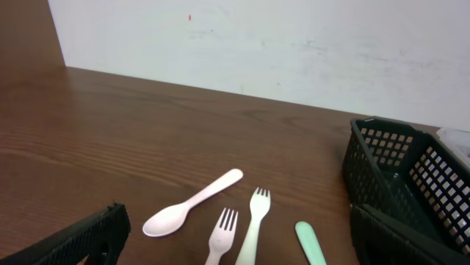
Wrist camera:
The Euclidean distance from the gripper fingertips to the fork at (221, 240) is 19.2cm.
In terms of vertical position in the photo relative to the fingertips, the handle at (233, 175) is further up.
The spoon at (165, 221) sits 20.8cm from the gripper's fingertips.
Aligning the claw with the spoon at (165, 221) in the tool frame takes 8.1cm to the left and 14.1cm down.
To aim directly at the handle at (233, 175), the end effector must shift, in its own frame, down.
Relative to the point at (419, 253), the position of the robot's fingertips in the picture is higher.
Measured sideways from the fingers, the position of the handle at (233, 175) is 0.4cm to the left.
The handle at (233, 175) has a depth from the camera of 35.4cm.
